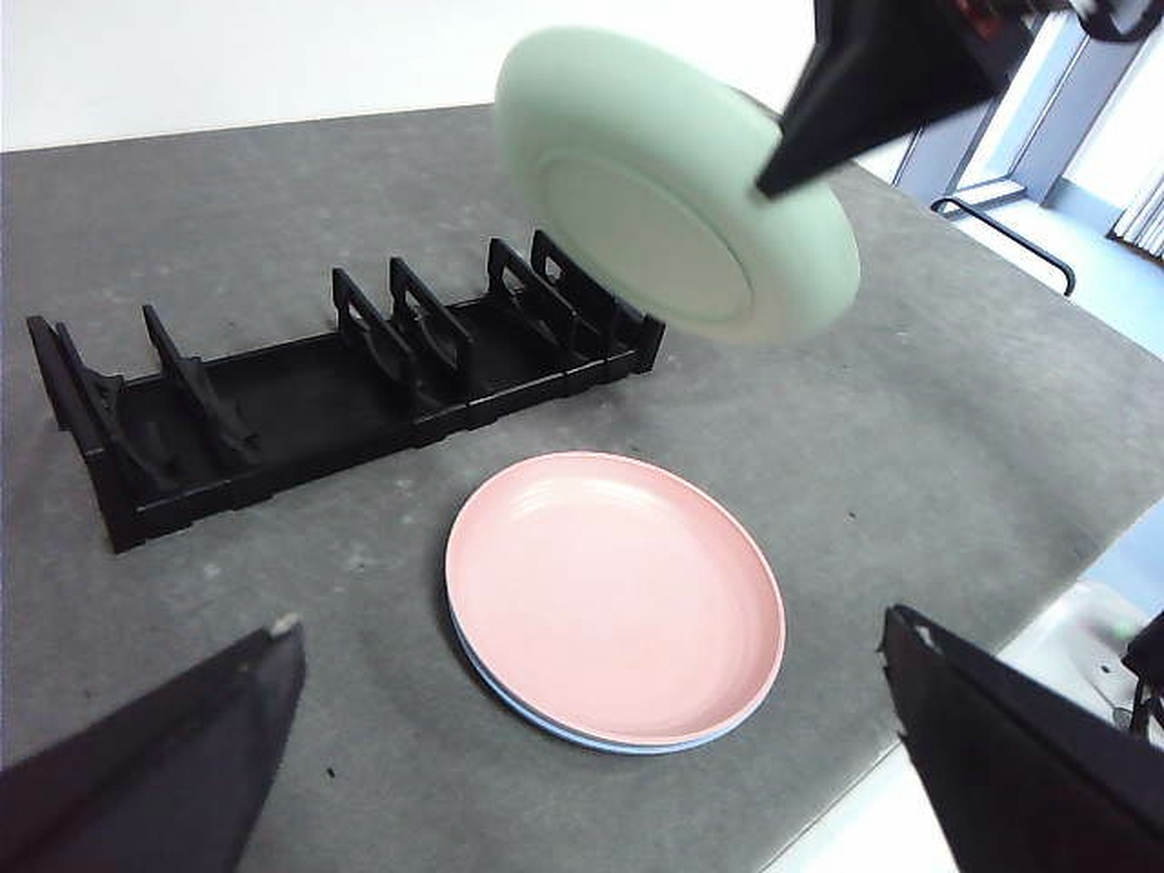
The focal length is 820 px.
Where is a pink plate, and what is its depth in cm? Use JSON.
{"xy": [615, 597], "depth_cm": 50.0}
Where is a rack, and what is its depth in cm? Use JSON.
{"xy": [346, 390], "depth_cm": 57.9}
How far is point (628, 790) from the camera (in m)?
0.424
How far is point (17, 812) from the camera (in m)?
0.074
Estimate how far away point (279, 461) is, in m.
0.498
